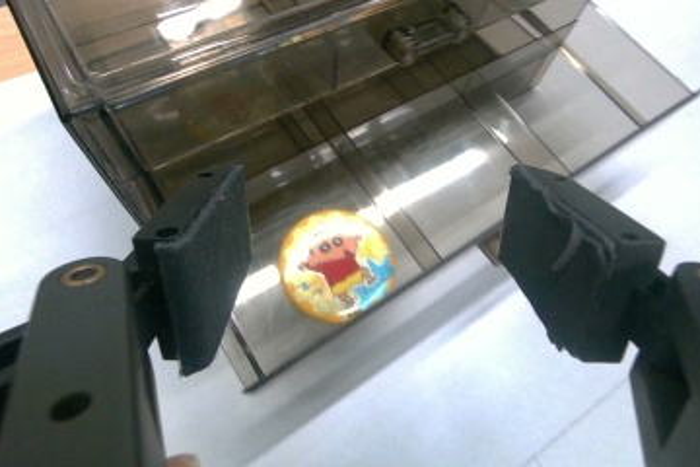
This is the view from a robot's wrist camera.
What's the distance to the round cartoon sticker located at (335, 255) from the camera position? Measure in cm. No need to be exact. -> 16 cm
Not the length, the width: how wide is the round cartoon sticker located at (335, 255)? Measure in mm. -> 42 mm
